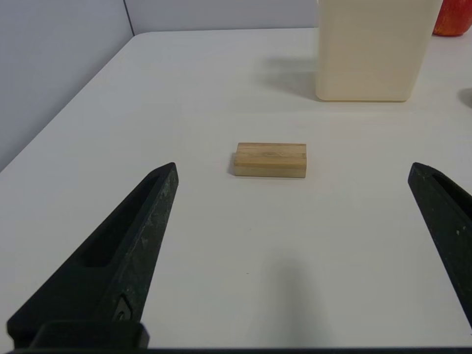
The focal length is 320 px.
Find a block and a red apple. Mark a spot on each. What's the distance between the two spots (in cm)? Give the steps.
Block: pixel (263, 159), depth: about 27.4 cm
Red apple: pixel (456, 22), depth: about 50.5 cm
Gap across the image: about 38.7 cm
Depth gap = 50.5 - 27.4 = 23.1 cm
Distance = sqrt(gap across the image^2 + depth gap^2) = sqrt(38.7^2 + 23.1^2) = 45.1 cm
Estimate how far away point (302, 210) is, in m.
0.249
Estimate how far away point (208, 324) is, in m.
0.185
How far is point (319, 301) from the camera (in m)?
0.193
